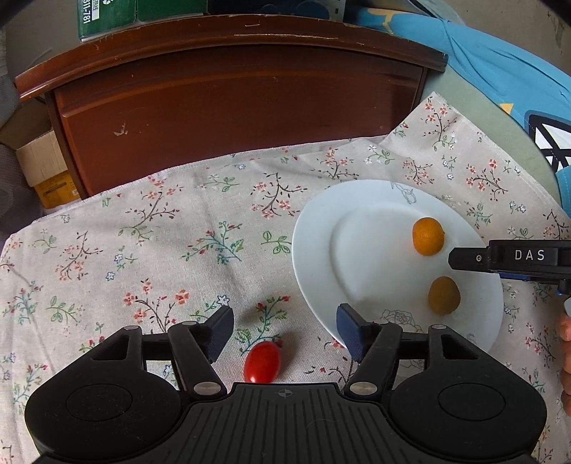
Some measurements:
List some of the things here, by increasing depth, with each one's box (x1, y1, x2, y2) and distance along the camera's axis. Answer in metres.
1. red cherry tomato: [244, 341, 281, 383]; 0.143 m
2. brown wooden headboard: [16, 15, 446, 198]; 0.190 m
3. white plate: [292, 180, 503, 351]; 0.223 m

